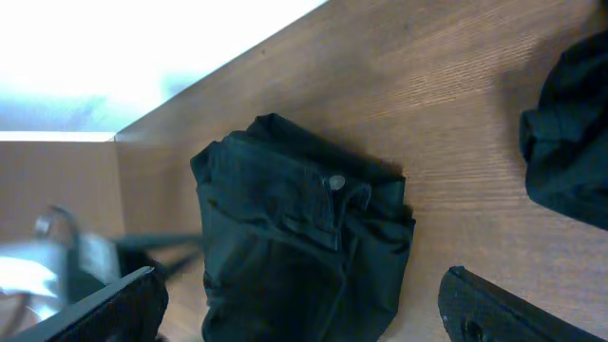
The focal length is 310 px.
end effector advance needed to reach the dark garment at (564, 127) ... 10.5 centimetres
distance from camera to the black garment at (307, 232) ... 29.5 centimetres
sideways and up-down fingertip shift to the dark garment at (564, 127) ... Right: 15.6 centimetres; up: 1.9 centimetres
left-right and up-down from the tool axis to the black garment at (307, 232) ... Right: 0.5 centimetres; down: 10.5 centimetres
